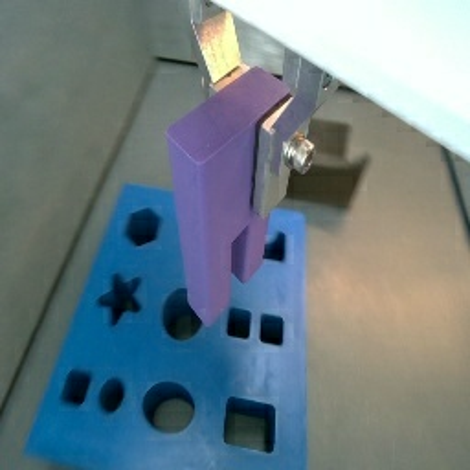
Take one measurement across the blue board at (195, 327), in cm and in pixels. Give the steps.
True span ≈ 22.7 cm
Edge pixels: (72, 327), (305, 327)
Span in the image = 305 - 72 = 233 px
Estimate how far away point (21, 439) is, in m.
0.276
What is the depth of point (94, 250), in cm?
37.4
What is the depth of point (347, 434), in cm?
28.7
